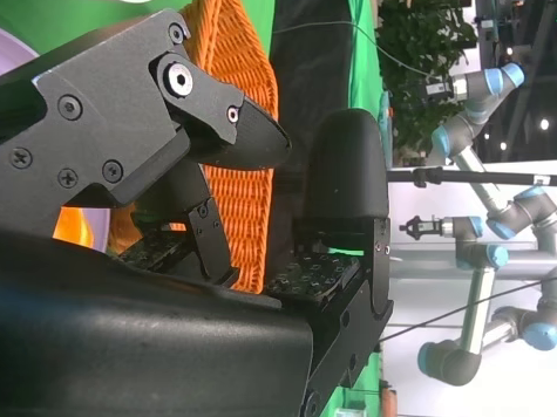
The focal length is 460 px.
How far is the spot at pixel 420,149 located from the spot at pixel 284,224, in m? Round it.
Roughly 3.83 meters.
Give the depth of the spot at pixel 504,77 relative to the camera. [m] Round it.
Estimated at 1.24 meters.
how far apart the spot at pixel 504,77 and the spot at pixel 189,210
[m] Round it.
1.32 meters or so.
